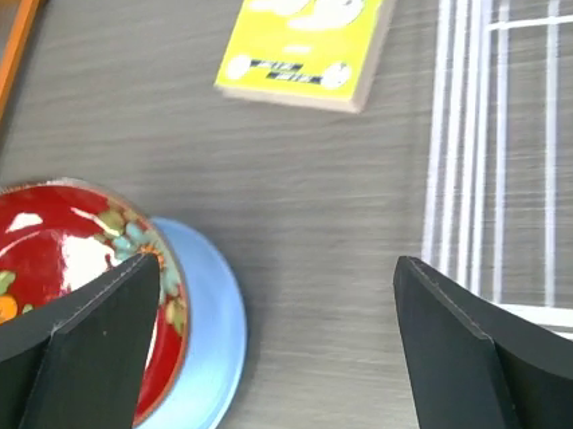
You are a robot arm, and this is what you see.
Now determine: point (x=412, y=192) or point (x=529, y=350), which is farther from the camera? Point (x=412, y=192)
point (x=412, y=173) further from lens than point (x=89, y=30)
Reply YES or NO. NO
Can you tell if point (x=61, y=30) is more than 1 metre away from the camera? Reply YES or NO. NO
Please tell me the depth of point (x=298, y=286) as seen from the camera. 0.395 metres
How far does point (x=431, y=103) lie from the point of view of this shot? 0.388 metres
